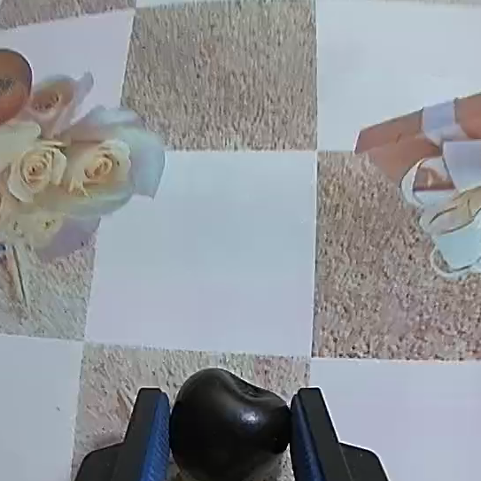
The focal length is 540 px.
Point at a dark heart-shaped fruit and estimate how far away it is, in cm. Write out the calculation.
Pixel: (228, 430)
Edges: (173, 407), (279, 458)
Apparent span = √((279 - 173)² + (458 - 407)²) = 118 px
Physical span ≈ 2.7 cm
Distance from the camera = focal length × physical span / apparent span = 540 × 2.7 / 118 = 12.4 cm
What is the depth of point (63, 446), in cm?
14.8
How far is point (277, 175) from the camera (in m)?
0.158
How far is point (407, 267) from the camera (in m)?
0.144
